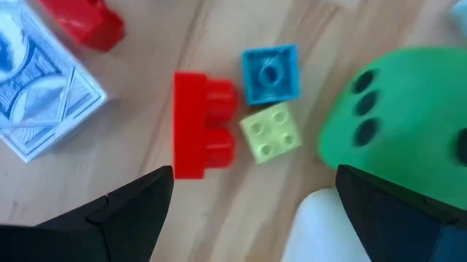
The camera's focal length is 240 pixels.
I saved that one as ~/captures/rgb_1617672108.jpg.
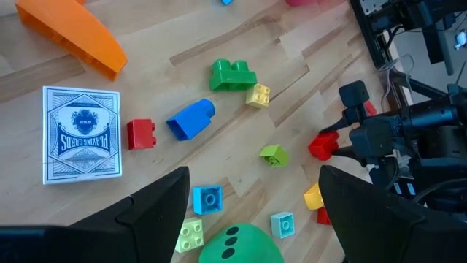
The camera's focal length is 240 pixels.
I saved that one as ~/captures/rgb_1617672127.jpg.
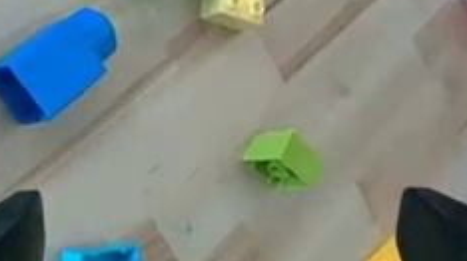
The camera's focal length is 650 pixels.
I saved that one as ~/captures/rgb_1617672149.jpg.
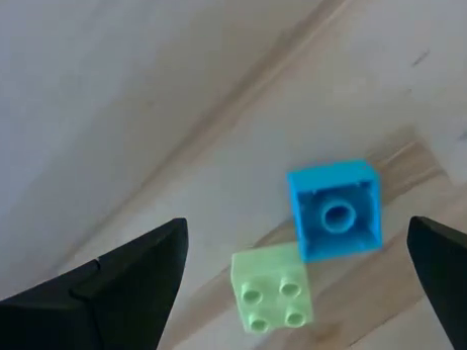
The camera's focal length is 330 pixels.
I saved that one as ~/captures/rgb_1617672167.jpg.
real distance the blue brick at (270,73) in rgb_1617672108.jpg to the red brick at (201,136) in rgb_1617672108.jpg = 5.6 centimetres
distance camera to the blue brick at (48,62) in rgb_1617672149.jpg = 28.5 centimetres
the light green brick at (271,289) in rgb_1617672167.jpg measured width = 3.2 centimetres
